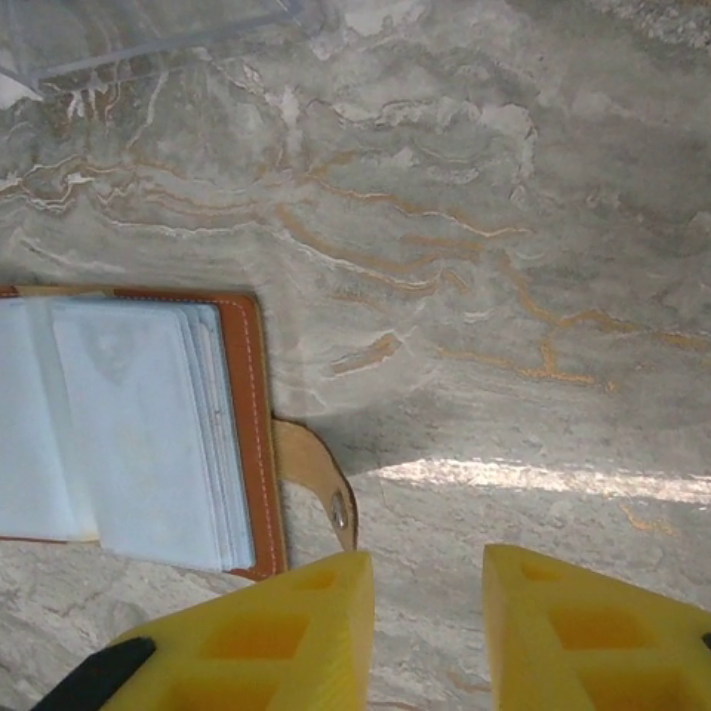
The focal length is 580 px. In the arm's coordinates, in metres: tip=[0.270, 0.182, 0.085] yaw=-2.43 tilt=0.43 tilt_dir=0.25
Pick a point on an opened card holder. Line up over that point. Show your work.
Opened card holder: pixel (249, 445)
Going straight down, the gripper lands at: (526, 422)
Gap right in the picture ≈ -0.088 m
Gap up in the picture ≈ -0.016 m
Picture right, in the arm's axes = (cos(yaw), sin(yaw)) = (cos(-2.43), sin(-2.43)) = (-0.757, -0.653)
Picture up, in the arm's axes = (-sin(yaw), cos(yaw)) = (0.653, -0.757)
Move = gap right · picture right + gap up · picture up = -0.088 · (-0.757, -0.653) + (-0.016) · (0.653, -0.757) = (0.056, 0.070) m
Target = tip + move = (0.270, 0.182) + (0.056, 0.070) = (0.326, 0.252) m
Length of the move = √(0.056² + 0.070²) = 0.090 m
Already lined up (within 0.02 m)? 0.090 ≥ 0.02, so no
